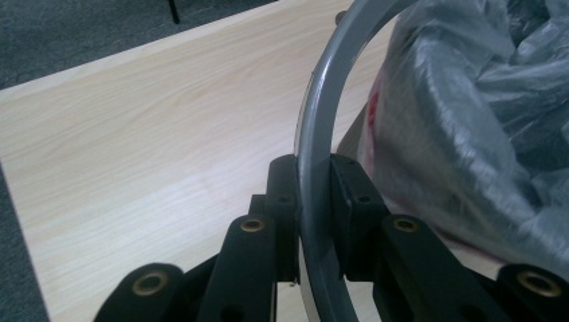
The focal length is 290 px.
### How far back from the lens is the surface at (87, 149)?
It's 389 mm away.

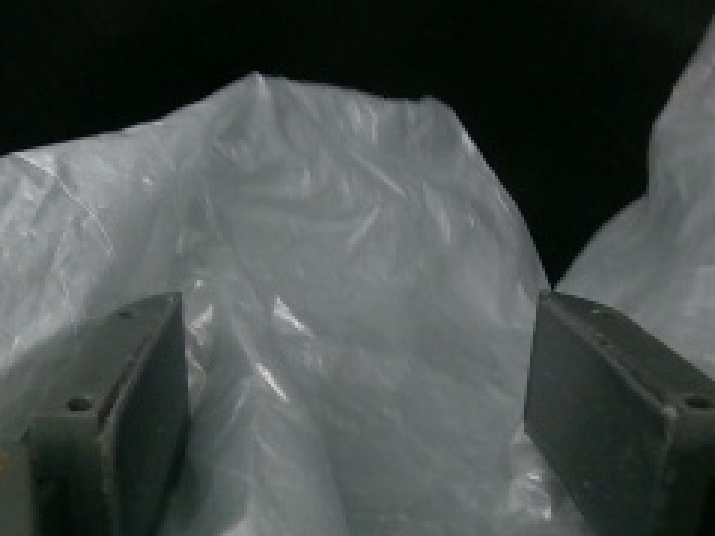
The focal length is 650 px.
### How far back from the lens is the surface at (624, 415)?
It's 82 mm away.

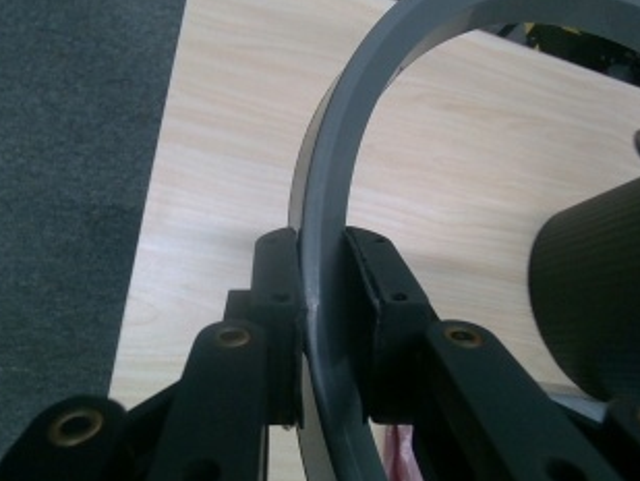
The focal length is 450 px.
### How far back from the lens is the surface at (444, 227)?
It's 421 mm away.

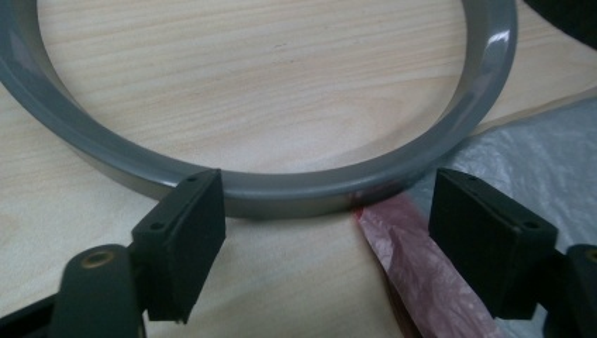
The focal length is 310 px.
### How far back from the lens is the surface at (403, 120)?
It's 148 mm away.

